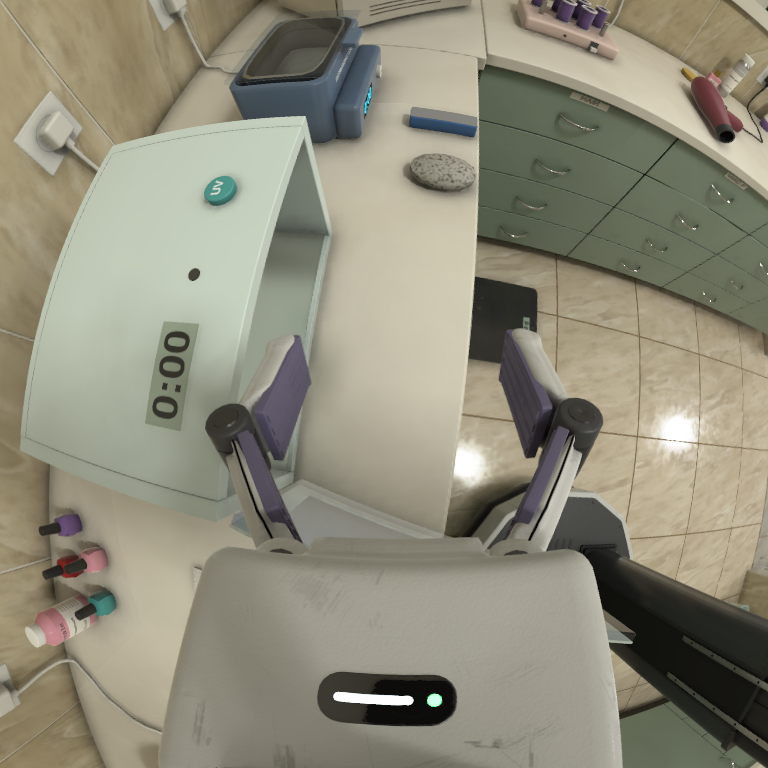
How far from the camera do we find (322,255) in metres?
0.353

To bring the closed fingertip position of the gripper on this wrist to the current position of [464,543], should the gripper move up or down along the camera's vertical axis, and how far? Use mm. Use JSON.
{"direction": "down", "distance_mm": 36}

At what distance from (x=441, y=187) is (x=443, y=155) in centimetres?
4.2

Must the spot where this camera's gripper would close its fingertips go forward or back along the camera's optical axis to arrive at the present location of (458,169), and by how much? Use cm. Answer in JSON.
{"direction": "forward", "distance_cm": 21.8}

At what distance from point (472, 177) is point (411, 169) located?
72mm

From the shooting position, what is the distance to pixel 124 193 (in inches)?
7.66

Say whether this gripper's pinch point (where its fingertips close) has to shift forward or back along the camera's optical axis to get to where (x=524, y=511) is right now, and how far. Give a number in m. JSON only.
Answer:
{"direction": "back", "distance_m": 0.063}

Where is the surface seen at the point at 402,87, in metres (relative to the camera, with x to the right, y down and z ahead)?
(0.028, -0.448, 0.410)

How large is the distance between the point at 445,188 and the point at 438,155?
0.142ft

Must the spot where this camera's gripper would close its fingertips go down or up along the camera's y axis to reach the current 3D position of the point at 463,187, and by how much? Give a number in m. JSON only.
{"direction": "up", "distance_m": 0.223}

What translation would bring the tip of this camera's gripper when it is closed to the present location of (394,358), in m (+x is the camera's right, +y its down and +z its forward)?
(0.003, -0.018, 0.214)

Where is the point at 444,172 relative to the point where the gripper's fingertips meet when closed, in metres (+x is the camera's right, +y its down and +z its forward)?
(0.061, -0.233, 0.217)

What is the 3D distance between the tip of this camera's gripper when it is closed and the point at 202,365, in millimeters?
113

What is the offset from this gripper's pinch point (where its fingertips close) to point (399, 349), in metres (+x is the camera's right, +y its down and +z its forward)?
(0.008, -0.027, 0.215)

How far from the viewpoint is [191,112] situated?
0.408 meters

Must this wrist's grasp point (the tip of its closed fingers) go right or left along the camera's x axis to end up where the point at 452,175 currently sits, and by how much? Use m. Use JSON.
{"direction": "right", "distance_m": 0.070}

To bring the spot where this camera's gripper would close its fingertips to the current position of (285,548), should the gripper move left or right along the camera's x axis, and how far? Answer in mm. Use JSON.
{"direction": "left", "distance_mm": 28}

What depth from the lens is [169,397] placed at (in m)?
0.173

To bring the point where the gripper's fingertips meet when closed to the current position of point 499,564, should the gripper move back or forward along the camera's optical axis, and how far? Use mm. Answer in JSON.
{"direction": "back", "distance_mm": 85}

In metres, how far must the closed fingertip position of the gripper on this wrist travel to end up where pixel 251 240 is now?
0.124
